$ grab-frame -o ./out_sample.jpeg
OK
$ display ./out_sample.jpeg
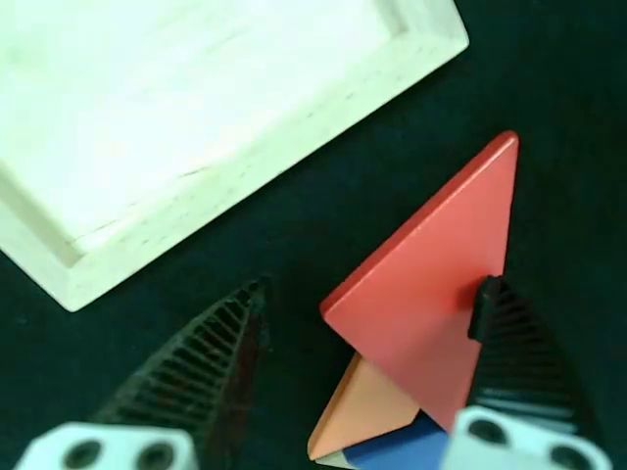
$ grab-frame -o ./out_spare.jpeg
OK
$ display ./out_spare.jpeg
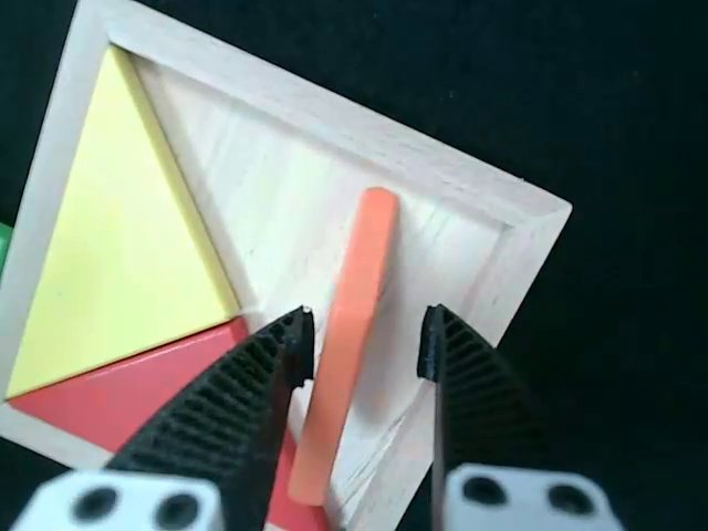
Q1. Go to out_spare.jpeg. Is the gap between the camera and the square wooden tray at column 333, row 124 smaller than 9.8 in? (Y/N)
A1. Y

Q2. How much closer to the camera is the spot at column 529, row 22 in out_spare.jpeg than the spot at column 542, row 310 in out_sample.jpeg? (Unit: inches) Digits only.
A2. 1.0

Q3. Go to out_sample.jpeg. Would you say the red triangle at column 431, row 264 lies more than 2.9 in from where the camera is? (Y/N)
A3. Y

